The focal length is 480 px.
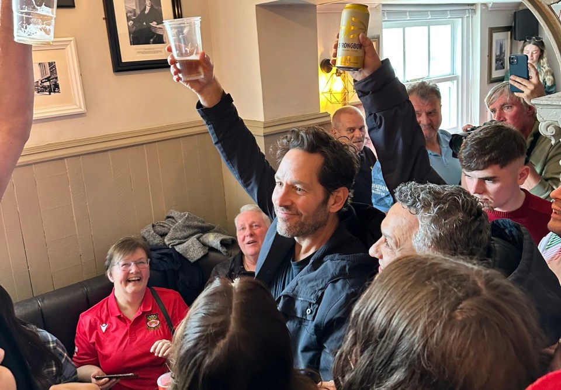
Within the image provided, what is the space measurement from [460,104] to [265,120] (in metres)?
3.21

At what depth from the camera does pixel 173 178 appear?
2.91 metres

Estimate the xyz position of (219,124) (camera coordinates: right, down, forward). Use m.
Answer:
(-0.21, -0.24, 1.64)

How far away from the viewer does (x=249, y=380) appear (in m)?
0.70

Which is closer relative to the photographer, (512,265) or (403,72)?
(512,265)

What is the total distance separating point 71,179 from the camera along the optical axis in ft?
8.30

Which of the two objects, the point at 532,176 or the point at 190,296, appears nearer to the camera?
the point at 532,176

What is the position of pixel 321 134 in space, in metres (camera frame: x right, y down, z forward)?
(0.13, -0.19, 1.50)

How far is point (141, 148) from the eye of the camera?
276 cm

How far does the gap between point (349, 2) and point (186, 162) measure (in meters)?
1.53

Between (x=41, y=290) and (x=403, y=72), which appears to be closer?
(x=41, y=290)

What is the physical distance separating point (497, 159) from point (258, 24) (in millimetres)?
1580

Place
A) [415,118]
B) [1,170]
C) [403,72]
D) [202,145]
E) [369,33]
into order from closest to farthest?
[1,170], [415,118], [202,145], [369,33], [403,72]

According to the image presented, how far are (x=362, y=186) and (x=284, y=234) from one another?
2.37ft

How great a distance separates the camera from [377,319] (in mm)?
660

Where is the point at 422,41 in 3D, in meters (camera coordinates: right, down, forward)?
(1.42, -1.53, 4.79)

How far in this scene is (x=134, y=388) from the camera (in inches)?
85.0

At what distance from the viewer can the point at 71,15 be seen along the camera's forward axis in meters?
2.41

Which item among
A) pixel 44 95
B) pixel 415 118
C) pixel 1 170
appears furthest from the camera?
pixel 44 95

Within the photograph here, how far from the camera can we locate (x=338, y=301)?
117 centimetres

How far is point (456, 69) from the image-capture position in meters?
5.13

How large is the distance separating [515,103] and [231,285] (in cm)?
210

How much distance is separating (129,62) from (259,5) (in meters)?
0.78
